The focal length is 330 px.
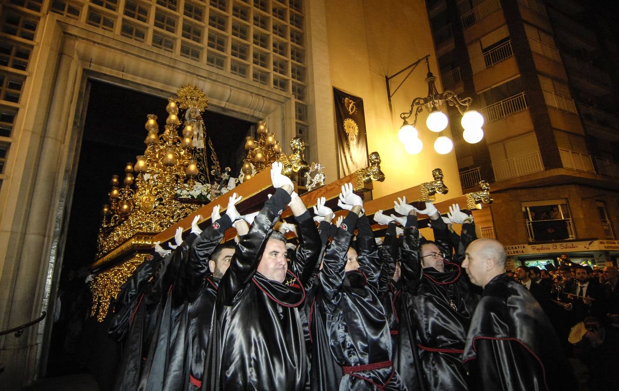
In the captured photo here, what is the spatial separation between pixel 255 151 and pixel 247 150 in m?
0.95

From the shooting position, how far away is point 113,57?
5.85 meters

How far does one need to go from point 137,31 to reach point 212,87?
163 centimetres

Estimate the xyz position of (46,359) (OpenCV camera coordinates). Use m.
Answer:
(-3.93, 2.45, 5.00)

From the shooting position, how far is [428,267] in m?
3.65

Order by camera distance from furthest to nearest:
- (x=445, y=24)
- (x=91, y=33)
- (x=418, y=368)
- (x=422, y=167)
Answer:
(x=445, y=24) > (x=422, y=167) > (x=91, y=33) > (x=418, y=368)

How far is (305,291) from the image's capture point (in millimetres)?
3059

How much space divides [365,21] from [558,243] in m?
13.2

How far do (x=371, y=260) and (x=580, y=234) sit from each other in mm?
16754

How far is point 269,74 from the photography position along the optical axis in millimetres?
7711

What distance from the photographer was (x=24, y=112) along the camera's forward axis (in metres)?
5.04

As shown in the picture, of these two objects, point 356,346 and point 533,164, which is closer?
point 356,346

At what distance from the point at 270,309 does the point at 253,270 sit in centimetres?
31

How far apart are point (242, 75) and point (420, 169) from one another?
18.1ft

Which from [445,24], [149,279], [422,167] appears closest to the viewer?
[149,279]

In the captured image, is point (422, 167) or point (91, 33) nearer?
point (91, 33)

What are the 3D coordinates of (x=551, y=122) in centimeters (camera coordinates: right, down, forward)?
(1174, -353, 1620)

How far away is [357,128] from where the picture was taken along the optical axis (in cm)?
837

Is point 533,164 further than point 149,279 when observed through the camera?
Yes

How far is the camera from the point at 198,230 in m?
3.60

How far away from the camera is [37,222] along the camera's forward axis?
4.85 metres

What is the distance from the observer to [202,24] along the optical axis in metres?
6.89

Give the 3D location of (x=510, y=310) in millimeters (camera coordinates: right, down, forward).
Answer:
(1294, 741, 2154)
